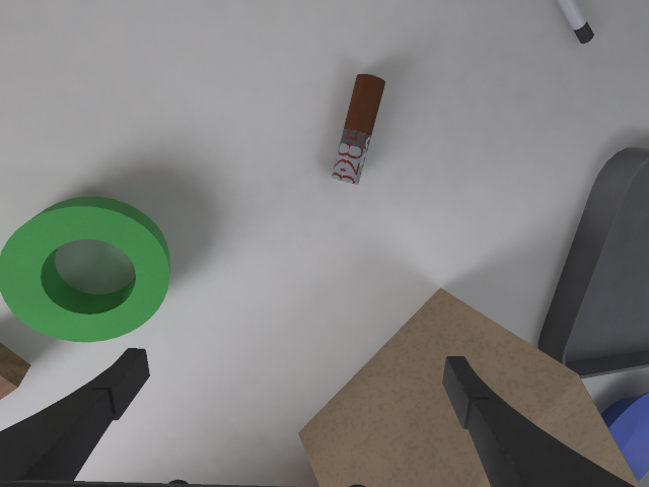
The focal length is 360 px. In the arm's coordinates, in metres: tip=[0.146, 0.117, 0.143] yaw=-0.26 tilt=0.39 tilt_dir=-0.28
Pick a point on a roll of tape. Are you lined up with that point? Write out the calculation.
Roll of tape: at (68, 304)
Where the gripper would land: (256, 287)
Gap right in the picture: about -0.079 m
Gap up in the picture: about 0.012 m (measured in the arm's xy plane; from this camera angle, the point appears below the landing spot)
Picture right, in the arm's axes = (cos(yaw), sin(yaw)) = (cos(-0.26), sin(-0.26)) = (0.966, -0.257)
Picture up, in the arm's axes = (-sin(yaw), cos(yaw)) = (0.257, 0.966)
Move = gap right * picture right + gap up * picture up = -0.079 * (0.966, -0.257) + 0.012 * (0.257, 0.966) = (-0.073, 0.032) m
Target = tip + move = (0.146, 0.117) + (-0.073, 0.032) = (0.073, 0.149) m
Length of the move = sqrt((-0.073)^2 + 0.032^2) = 0.080 m
Lined up (within 0.02 m)? 0.080 >= 0.02, so no
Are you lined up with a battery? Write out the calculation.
Battery: at (358, 128)
Where the gripper would land: (256, 287)
Gap right in the picture: about 0.050 m
Gap up in the picture: about 0.082 m
Picture right, in the arm's axes = (cos(yaw), sin(yaw)) = (cos(-0.26), sin(-0.26)) = (0.966, -0.257)
Picture up, in the arm's axes = (-sin(yaw), cos(yaw)) = (0.257, 0.966)
Move = gap right * picture right + gap up * picture up = 0.050 * (0.966, -0.257) + 0.082 * (0.257, 0.966) = (0.069, 0.066) m
Target = tip + move = (0.146, 0.117) + (0.069, 0.066) = (0.215, 0.183) m
Length of the move = sqrt(0.069^2 + 0.066^2) = 0.095 m
Lined up (within 0.02 m)? 0.095 >= 0.02, so no
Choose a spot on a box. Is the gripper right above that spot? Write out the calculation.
Box: at (418, 419)
Where the gripper would land: (256, 287)
Gap right in the picture: about 0.072 m
Gap up in the picture: about -0.064 m
Picture right, in the arm's axes = (cos(yaw), sin(yaw)) = (cos(-0.26), sin(-0.26)) = (0.966, -0.257)
Picture up, in the arm's axes = (-sin(yaw), cos(yaw)) = (0.257, 0.966)
Move = gap right * picture right + gap up * picture up = 0.072 * (0.966, -0.257) + (-0.064) * (0.257, 0.966) = (0.053, -0.080) m
Target = tip + move = (0.146, 0.117) + (0.053, -0.080) = (0.199, 0.037) m
Length of the move = sqrt(0.053^2 + (-0.080)^2) = 0.096 m
Lined up (within 0.02 m)? 0.096 >= 0.02, so no
